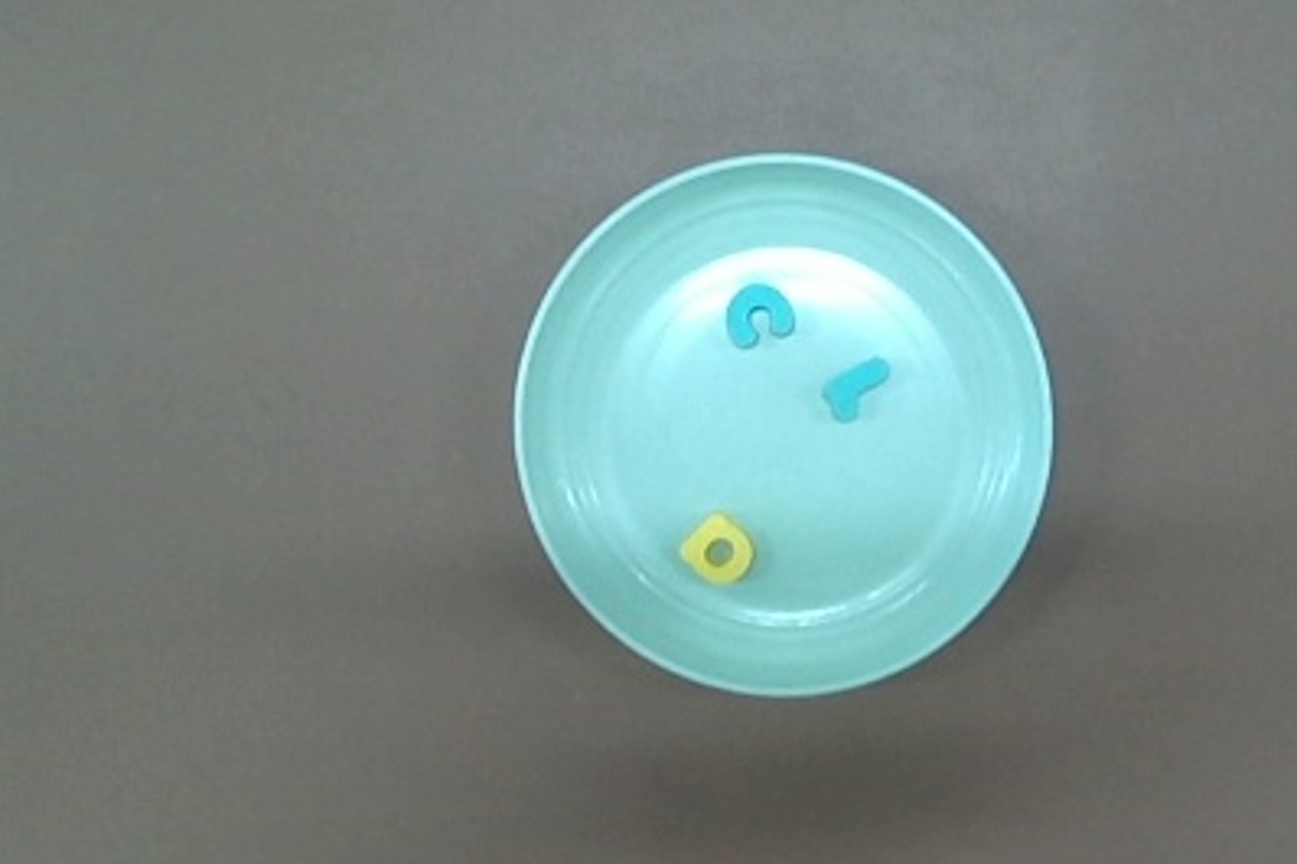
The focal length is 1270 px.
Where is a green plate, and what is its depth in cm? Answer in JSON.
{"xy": [783, 353], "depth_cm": 47.5}
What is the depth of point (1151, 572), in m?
0.498
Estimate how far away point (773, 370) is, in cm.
47.6
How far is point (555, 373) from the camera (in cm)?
46.6
